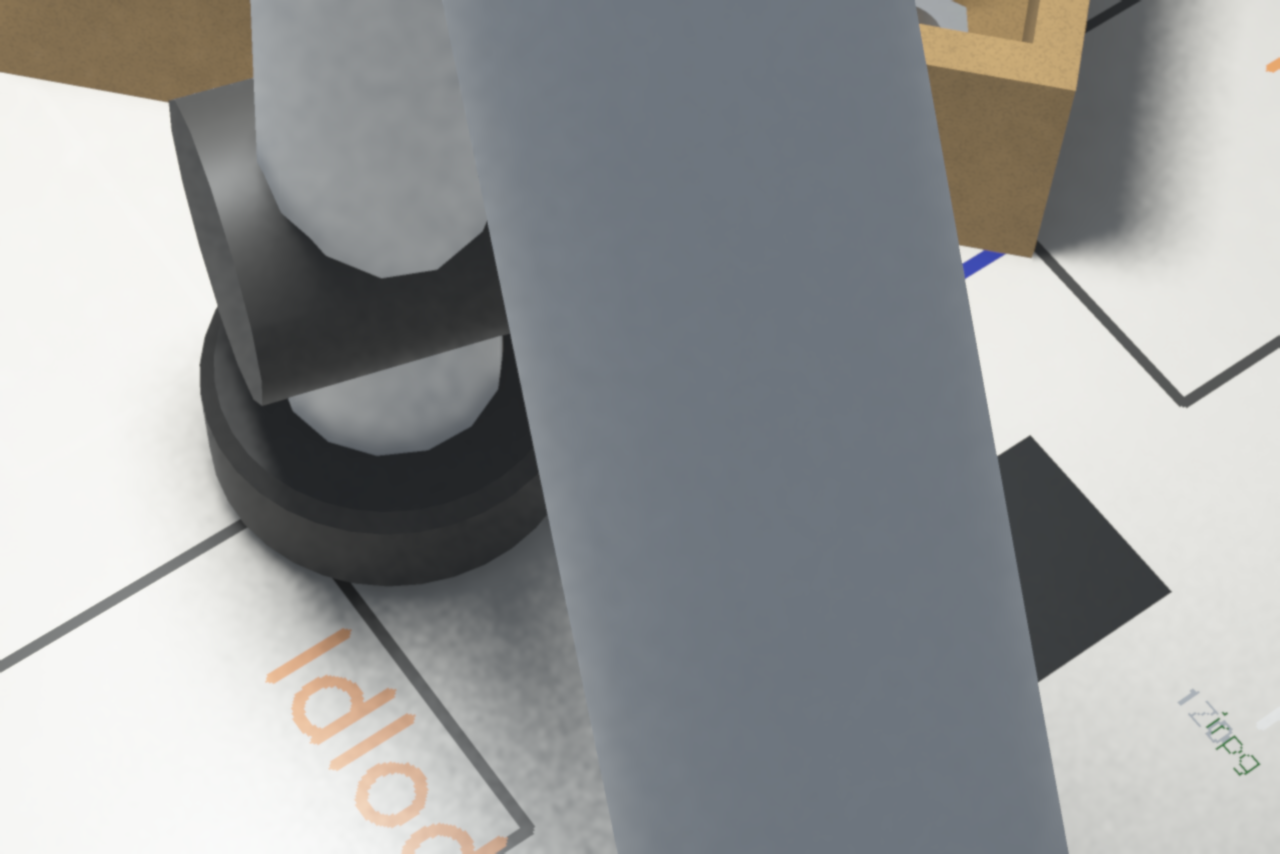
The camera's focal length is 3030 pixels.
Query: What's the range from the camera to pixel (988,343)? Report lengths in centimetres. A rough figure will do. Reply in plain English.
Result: About 80 cm.
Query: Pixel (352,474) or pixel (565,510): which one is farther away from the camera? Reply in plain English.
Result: Pixel (352,474).
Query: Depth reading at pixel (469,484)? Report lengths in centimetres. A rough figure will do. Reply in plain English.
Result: I'd estimate 74 cm.
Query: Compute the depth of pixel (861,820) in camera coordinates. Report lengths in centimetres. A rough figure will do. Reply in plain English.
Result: 35 cm, roughly.
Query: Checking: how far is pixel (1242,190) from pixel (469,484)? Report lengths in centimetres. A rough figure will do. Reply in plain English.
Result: Just about 24 cm.
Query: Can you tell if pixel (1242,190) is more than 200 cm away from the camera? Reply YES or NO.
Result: NO
